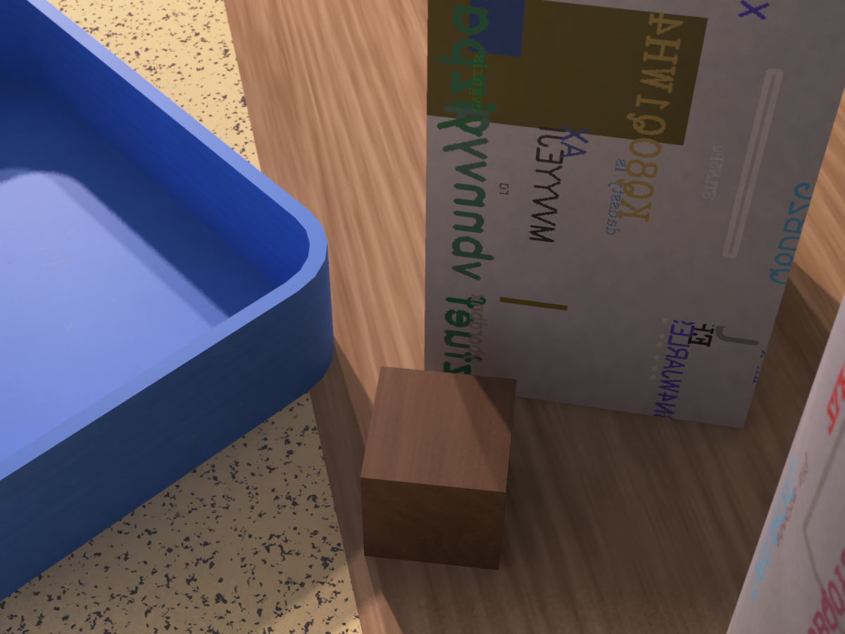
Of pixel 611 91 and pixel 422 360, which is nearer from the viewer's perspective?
pixel 611 91

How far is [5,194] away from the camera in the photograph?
35.7 centimetres

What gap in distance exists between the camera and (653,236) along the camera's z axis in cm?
27.1

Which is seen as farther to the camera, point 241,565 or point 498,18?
point 241,565

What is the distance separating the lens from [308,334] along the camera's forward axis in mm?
305

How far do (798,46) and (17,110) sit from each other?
231 mm

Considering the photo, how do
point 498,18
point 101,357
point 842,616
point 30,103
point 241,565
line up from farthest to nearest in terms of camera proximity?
point 30,103
point 101,357
point 241,565
point 498,18
point 842,616

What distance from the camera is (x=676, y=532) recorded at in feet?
0.96

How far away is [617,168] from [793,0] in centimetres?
4.8

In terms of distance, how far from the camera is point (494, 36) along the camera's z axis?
242 millimetres

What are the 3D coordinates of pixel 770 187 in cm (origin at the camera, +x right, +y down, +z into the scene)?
(6.6, -2.4, 25.6)

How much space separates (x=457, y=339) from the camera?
30.5 cm

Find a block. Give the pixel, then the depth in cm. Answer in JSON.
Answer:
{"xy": [437, 467], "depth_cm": 26.8}

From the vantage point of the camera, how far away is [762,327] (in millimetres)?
284

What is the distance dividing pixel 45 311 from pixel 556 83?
14.8 cm

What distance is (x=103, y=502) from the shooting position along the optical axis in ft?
0.94

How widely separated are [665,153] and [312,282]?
0.273 ft

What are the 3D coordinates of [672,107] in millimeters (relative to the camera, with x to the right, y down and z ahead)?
(45, -38, 247)
